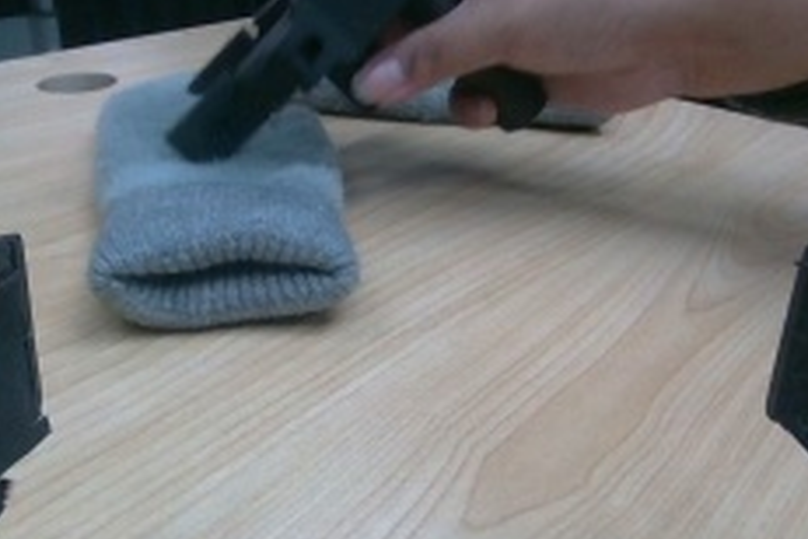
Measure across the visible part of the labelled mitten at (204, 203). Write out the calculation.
True size ≈ 8.7 cm
Edges: (96, 203), (341, 203)
Apparent size = 341 - 96 = 245 px
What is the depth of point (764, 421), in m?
0.20
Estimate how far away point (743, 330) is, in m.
0.24
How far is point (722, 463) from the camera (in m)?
0.18
